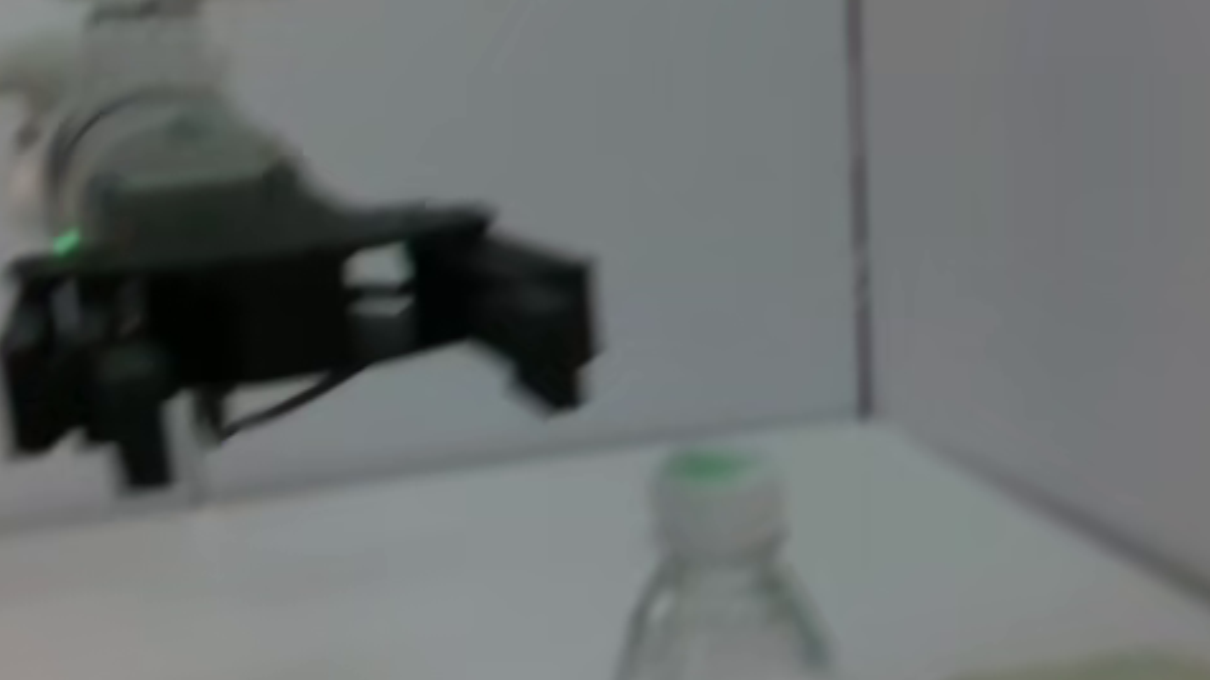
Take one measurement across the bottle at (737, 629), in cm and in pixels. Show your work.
True size ≈ 4.7 cm
Opposite edges: (630, 629), (824, 629)
Size in the image = 824 − 630 = 194 px
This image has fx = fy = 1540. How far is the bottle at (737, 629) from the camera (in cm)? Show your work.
Depth = focal length × true size / size in the image = 1540 × 4.7 / 194 = 37.3 cm
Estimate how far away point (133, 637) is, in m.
0.673
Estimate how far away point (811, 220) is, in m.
0.932
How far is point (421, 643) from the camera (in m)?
0.660
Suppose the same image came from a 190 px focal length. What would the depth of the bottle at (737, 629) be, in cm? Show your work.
Depth = focal length × true size / size in the image = 190 × 4.7 / 194 = 4.6 cm
